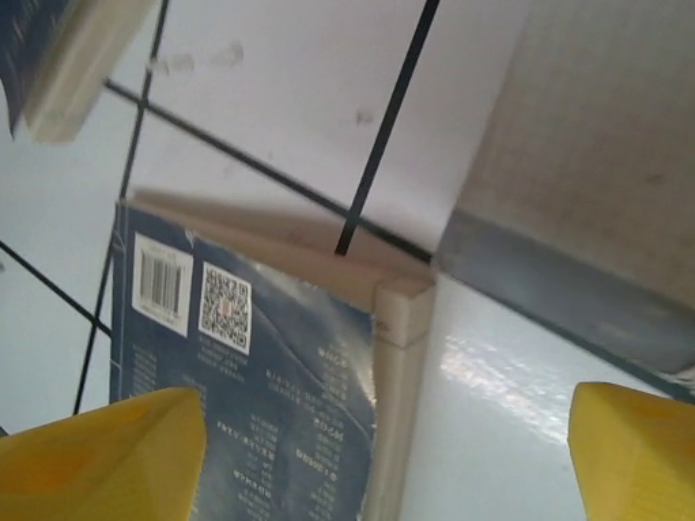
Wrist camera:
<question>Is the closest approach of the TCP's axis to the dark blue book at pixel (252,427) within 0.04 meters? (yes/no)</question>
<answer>No</answer>
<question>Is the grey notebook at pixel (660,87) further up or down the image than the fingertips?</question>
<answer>Up</answer>
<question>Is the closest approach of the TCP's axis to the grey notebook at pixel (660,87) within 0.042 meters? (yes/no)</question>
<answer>No</answer>
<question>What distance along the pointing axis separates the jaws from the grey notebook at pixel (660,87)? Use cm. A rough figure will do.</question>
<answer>5</answer>
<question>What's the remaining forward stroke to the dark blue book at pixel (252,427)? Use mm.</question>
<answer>59</answer>
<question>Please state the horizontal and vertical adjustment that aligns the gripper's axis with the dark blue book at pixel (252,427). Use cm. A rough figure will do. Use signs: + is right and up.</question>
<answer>-4, -7</answer>
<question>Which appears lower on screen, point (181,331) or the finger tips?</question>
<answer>The finger tips</answer>
